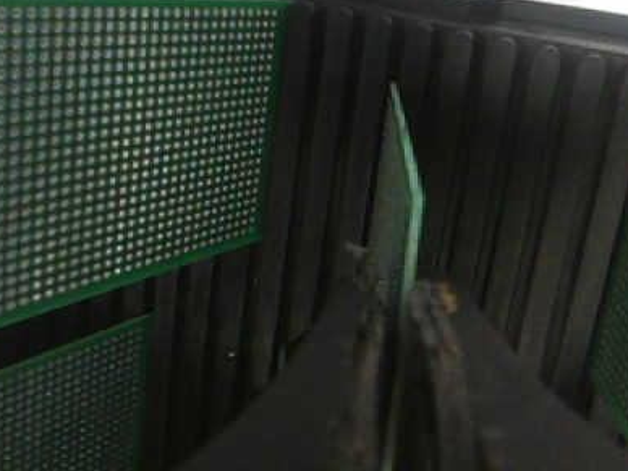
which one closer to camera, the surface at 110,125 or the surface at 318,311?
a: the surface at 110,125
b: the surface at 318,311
a
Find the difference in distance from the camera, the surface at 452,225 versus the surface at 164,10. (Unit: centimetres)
2.6 cm
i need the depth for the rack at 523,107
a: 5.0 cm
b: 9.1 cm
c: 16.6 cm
c
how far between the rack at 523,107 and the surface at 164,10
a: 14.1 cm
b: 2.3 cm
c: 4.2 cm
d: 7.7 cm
d
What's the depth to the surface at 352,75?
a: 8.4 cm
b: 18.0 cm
b
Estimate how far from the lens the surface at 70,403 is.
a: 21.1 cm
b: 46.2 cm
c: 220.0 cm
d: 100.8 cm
a
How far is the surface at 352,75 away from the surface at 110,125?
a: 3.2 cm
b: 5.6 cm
b
